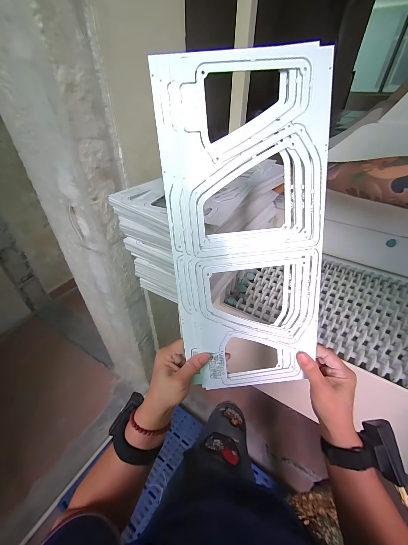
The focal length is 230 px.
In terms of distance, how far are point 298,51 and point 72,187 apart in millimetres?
636

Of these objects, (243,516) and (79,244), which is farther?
(79,244)

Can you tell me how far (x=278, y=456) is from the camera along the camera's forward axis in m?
1.139

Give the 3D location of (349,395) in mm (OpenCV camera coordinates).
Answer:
(196, 168, 314)

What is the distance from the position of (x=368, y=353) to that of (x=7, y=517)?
1.631 m

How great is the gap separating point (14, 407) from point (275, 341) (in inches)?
67.06

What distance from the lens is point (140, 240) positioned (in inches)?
18.08

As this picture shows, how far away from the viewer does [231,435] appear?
2.043ft

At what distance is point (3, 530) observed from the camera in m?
0.952

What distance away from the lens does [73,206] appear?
71.4 centimetres

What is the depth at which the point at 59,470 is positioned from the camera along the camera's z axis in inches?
43.46

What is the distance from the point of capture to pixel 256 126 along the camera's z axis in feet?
0.875

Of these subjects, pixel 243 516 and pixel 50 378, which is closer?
pixel 243 516

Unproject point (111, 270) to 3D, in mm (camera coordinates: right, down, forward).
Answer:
(-321, -6, 798)

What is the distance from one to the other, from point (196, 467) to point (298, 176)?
0.616 m

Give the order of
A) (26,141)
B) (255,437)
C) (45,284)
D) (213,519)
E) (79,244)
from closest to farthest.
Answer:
(213,519) → (26,141) → (79,244) → (255,437) → (45,284)

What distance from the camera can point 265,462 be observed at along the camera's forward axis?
113.0 centimetres

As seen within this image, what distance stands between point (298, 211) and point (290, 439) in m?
1.312

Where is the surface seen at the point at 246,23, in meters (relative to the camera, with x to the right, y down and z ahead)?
(0.118, -0.705, 0.696)

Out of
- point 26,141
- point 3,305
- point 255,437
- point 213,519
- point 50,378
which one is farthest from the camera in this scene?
point 3,305

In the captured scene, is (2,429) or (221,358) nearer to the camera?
(221,358)

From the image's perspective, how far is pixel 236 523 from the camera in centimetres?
24.5

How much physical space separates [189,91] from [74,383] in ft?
5.499
